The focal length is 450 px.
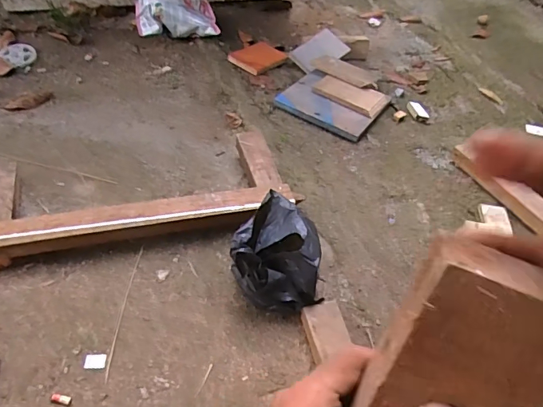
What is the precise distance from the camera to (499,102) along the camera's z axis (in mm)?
1318

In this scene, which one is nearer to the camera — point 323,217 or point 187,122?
point 323,217

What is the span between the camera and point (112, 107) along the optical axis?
117.7cm

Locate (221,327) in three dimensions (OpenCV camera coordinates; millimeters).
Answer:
(-84, 209, 756)

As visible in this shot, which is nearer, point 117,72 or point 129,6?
point 117,72

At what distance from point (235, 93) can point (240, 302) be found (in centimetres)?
63.2

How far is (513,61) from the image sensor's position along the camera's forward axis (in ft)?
4.968

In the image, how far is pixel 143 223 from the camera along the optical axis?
2.694 feet

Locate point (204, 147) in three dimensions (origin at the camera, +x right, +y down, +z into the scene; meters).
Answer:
(-0.162, -0.137, 1.091)

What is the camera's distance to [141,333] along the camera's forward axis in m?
0.731

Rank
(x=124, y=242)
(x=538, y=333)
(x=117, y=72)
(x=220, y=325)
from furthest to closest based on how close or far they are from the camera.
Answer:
1. (x=117, y=72)
2. (x=124, y=242)
3. (x=220, y=325)
4. (x=538, y=333)

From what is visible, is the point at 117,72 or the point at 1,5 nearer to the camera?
the point at 117,72

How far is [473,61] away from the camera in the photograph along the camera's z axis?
4.900 ft

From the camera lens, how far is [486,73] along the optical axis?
144.7 centimetres

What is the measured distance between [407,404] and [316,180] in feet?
2.709

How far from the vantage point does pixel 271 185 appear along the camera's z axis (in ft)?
3.056

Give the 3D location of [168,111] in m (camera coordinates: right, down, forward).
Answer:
(-0.271, -0.243, 1.186)

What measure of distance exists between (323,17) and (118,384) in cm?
145.8

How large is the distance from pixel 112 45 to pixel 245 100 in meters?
0.497

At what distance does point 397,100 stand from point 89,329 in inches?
39.26

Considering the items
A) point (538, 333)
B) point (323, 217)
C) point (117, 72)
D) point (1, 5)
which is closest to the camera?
point (538, 333)

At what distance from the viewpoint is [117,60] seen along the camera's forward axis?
1332 mm

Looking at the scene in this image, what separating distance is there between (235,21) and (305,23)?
0.274 metres
